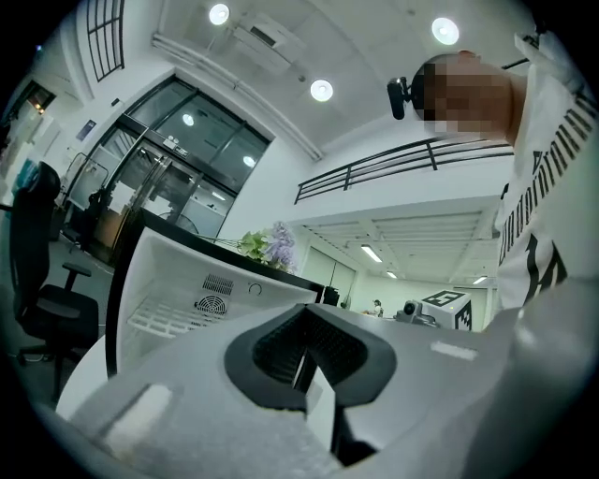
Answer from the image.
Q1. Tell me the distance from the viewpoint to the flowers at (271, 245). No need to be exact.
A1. Approximately 31 cm.

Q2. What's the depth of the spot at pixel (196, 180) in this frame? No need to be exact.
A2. Approximately 242 cm.

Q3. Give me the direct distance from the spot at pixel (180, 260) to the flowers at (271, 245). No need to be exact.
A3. Approximately 26 cm.

